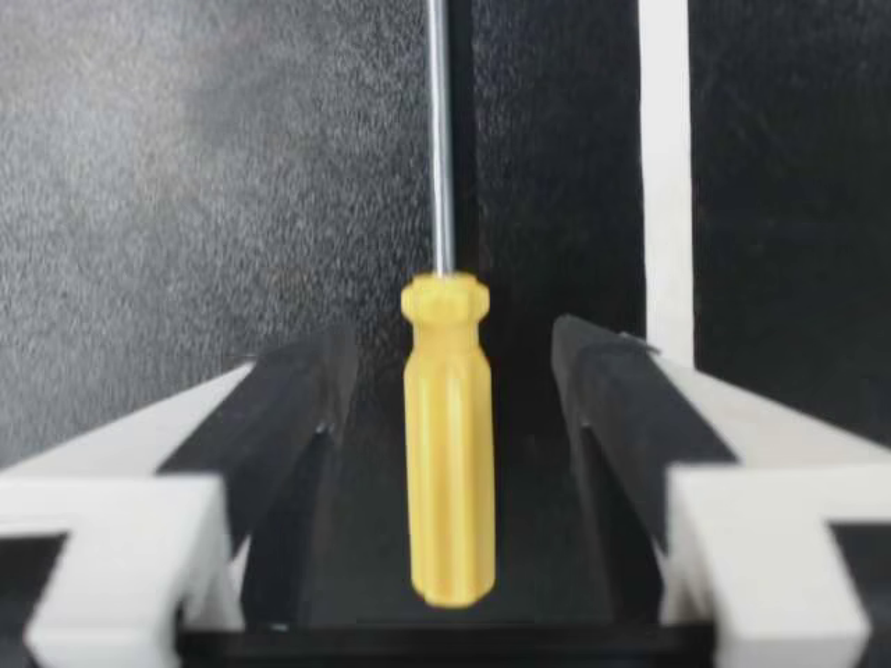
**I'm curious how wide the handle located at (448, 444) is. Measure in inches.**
0.7

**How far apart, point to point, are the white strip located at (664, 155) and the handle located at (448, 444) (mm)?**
70

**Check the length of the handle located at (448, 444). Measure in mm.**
64

